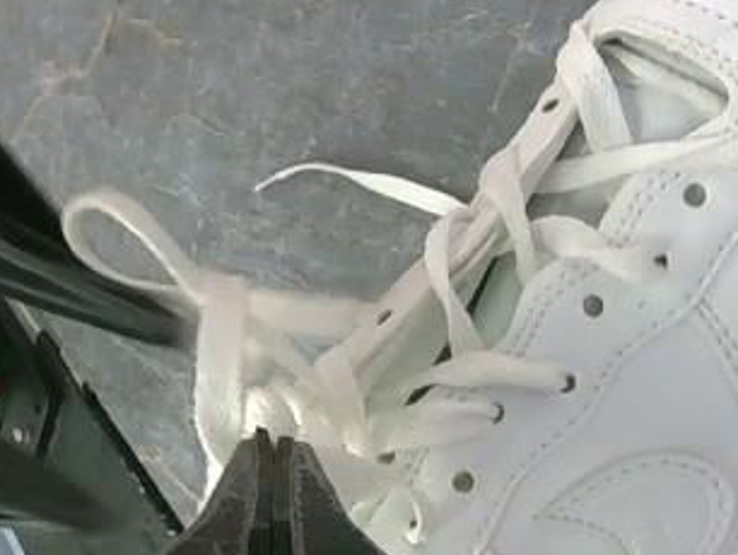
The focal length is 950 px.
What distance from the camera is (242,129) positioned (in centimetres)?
39.3

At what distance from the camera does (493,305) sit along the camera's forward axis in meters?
0.178

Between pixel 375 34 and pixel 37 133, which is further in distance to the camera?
pixel 37 133

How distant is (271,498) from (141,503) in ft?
1.149

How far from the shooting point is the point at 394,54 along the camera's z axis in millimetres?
329

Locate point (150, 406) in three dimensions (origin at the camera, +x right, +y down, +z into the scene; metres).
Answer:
(-0.104, 0.061, 0.439)

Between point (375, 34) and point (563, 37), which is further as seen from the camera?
point (375, 34)

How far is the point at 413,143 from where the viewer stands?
0.320 m

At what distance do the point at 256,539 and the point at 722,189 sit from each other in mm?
110

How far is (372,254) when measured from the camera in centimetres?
33.3

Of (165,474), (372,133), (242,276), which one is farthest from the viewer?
(165,474)

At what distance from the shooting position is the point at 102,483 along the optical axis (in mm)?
466

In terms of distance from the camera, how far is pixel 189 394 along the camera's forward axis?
16.31 inches

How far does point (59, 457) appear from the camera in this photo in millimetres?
502

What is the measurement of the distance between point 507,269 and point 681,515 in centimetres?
5.7

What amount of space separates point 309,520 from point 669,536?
0.334 ft

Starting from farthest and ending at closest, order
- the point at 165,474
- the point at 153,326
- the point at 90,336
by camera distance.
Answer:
the point at 90,336, the point at 165,474, the point at 153,326

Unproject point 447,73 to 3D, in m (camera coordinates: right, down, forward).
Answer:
(0.025, -0.065, 0.311)

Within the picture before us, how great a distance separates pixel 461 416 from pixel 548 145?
53 millimetres

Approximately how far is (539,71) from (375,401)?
0.472ft

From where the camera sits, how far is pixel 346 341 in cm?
18.4

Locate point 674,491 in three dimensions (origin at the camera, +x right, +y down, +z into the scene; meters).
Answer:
(0.057, 0.040, 0.179)

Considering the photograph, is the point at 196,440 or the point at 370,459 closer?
the point at 370,459
